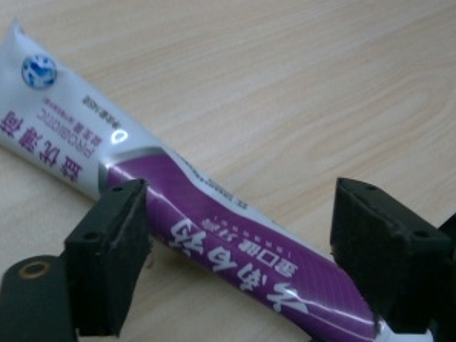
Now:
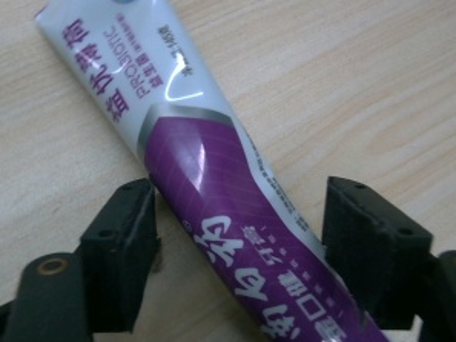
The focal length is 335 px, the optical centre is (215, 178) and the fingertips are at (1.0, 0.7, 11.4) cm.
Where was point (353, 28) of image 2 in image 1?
[278, 73]
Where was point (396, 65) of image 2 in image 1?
[327, 96]
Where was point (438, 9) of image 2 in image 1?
[358, 57]
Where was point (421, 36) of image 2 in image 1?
[346, 75]
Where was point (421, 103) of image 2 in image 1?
[347, 124]
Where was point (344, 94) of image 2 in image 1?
[279, 119]
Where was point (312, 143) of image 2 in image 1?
[255, 154]
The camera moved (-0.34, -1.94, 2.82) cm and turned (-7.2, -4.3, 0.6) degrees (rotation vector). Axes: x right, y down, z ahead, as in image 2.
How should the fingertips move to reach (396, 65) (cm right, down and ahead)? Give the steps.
Same point in image 1: (327, 96)
Lens distortion: small
With the camera's turn undone = (327, 96) rotated by (7.2, 4.3, -0.6) degrees = (360, 45)
Shift in x = 360 - 396 = -36 px
Pixels from centre = 360 - 215 = 145 px
Depth = (focal length · move right - pixels from centre · move ahead) / shift = (335 · (-0.34) - 145 · 2.82) / (-36) = (-113.9 - 408.9) / (-36) = -522.8 / (-36) = 14.5 cm
Right of the camera ≈ 8.0 cm
Down from the camera ≈ -5.0 cm
From the fingertips = (right, down, depth) - fingertips = (8.0, -5.0, 14.5) - (1.0, 0.7, 11.4) = (7.0, -5.7, 3.1) cm
Would the fingertips close on that exact spot? no
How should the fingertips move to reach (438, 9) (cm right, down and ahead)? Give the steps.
Same point in image 1: (358, 57)
Lens distortion: small
With the camera's turn undone = (358, 57) rotated by (7.2, 4.3, -0.6) degrees = (397, -1)
Shift in x = 397 - 438 = -41 px
Pixels from centre = 397 - 215 = 182 px
Depth = (focal length · move right - pixels from centre · move ahead) / shift = (335 · (-0.34) - 182 · 2.82) / (-41) = (-113.9 - 513.24) / (-41) = -627.14 / (-41) = 15.3 cm
Right of the camera = (x - centre x) · depth / focal length = (438 - 215) · 15.3 / 335 = 10.2 cm
Down from the camera = (y - centre y) · depth / focal length = (9 - 178) · 15.3 / 335 = -7.7 cm
From the fingertips = (right, down, depth) - fingertips = (10.2, -7.7, 15.3) - (1.0, 0.7, 11.4) = (9.2, -8.4, 3.9) cm
Would the fingertips close on that exact spot? no
